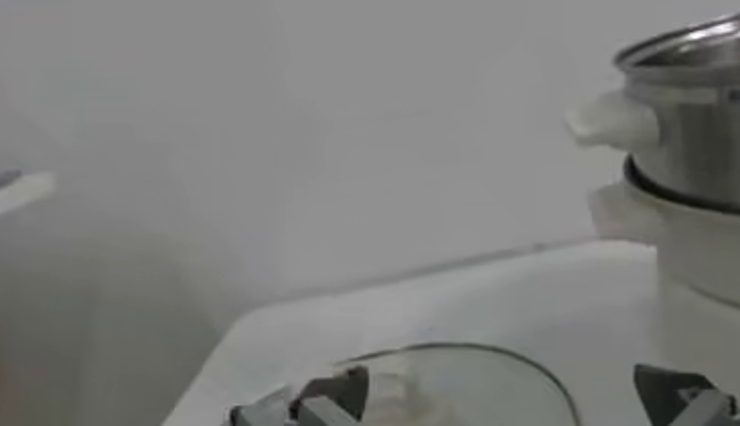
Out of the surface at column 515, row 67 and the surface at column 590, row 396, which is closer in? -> The surface at column 590, row 396
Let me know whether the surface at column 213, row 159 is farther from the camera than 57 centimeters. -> Yes
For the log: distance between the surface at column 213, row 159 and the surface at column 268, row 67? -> Approx. 11.8 centimeters
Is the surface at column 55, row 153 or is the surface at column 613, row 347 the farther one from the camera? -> The surface at column 55, row 153
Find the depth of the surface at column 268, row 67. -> Approx. 71.4 centimeters
